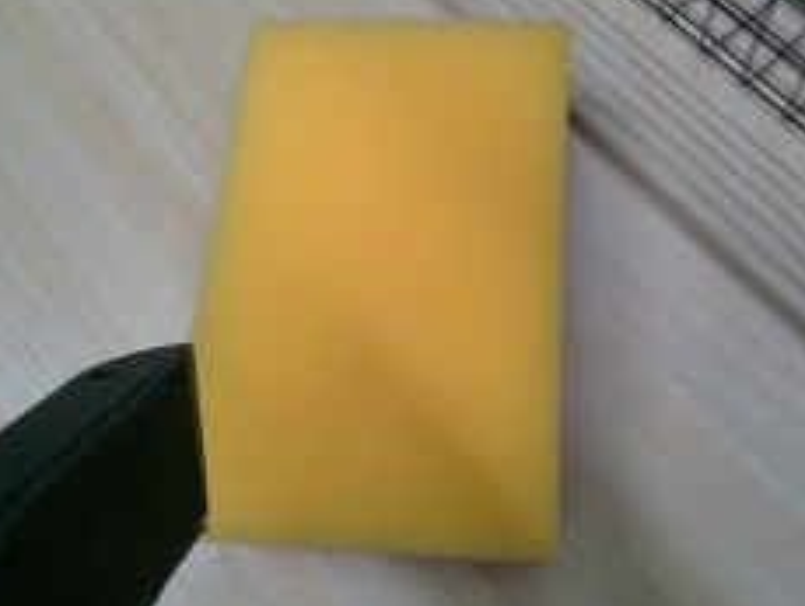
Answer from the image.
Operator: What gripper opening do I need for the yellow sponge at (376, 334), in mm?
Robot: Around 69 millimetres across.
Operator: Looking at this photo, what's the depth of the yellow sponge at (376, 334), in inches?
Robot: Roughly 5.6 inches from the viewpoint.
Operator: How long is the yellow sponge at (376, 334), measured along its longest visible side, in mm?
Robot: About 107 millimetres.
